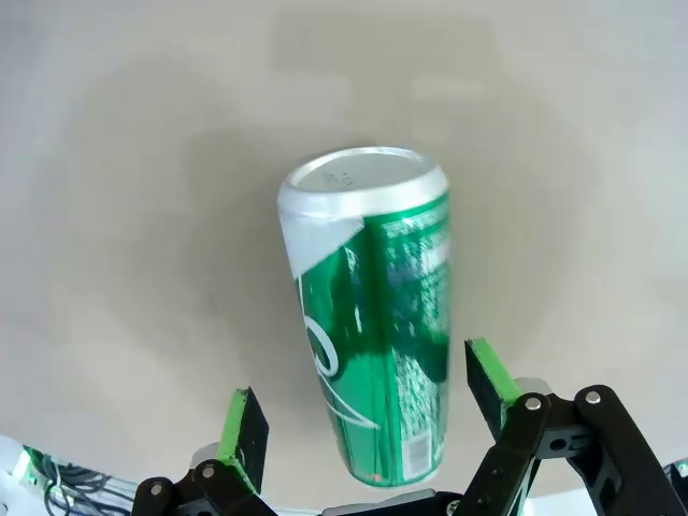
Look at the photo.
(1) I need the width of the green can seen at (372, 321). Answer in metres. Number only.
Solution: 0.048
